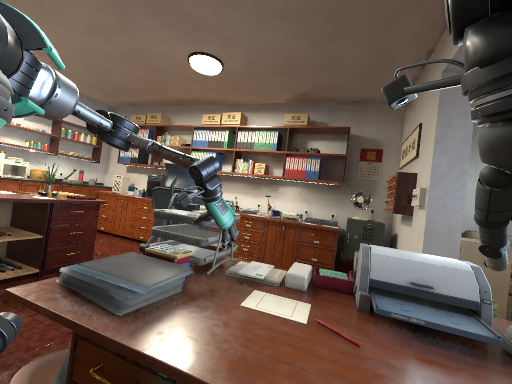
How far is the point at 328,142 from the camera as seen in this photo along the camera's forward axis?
373.0 centimetres

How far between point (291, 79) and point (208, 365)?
337.2 cm

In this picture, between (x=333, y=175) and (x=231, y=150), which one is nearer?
(x=333, y=175)

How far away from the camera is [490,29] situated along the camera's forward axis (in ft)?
0.492

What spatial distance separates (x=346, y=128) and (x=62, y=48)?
3.959 m

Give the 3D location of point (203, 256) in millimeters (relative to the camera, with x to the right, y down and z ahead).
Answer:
(-230, 283, 1050)

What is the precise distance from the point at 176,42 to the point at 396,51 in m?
2.354

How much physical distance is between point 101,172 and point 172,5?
4.360m

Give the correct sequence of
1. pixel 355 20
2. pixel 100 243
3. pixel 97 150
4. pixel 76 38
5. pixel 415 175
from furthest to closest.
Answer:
1. pixel 97 150
2. pixel 100 243
3. pixel 76 38
4. pixel 415 175
5. pixel 355 20

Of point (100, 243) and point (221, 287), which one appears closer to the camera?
point (221, 287)

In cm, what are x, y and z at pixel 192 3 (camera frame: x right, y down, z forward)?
(-56.1, -166.6, 211.5)

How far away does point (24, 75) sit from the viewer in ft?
1.474

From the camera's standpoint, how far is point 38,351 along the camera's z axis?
142.6cm

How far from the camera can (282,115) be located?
158.43 inches

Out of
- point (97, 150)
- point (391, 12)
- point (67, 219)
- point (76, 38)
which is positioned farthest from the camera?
point (97, 150)

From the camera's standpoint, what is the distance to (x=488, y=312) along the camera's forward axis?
27.43 inches

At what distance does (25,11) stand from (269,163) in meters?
3.368

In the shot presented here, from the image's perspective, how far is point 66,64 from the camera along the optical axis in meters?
3.609

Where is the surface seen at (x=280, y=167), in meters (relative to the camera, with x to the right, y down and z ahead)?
(0.407, -0.407, 3.980)

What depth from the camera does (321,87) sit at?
3.341m

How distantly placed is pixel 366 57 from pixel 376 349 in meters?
2.833

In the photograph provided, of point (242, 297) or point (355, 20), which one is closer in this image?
point (242, 297)

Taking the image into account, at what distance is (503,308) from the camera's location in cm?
185.7
